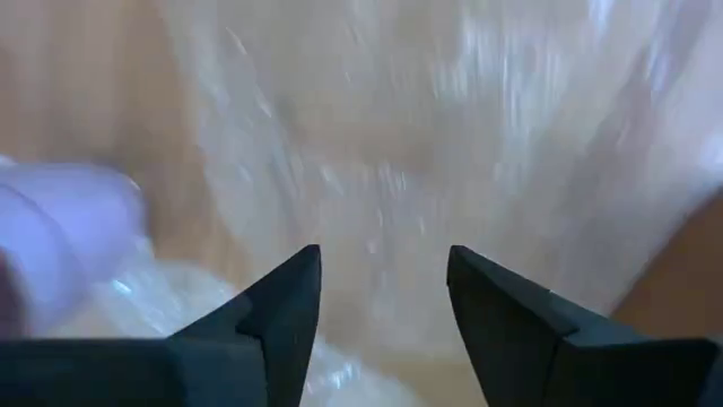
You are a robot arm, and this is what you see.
1. the camera and the spot at pixel 247,41 less than 5 in apart? Yes or no?
no
2. Which sits further from the lens, the spot at pixel 409,343 or the spot at pixel 322,37?
spot at pixel 409,343
3. What's the camera depth reading for the spot at pixel 485,261, in inches? Leave out the unit.
3.7
4. The spot at pixel 574,52 is it farther from camera than the spot at pixel 375,356? Yes or no?
no
5. Distance of the spot at pixel 366,149 from the lens, in inches? Leave out the unit.
7.4
6. how far the spot at pixel 375,356 from the spot at pixel 366,149
Measure in inches. Leave out the unit.
5.5
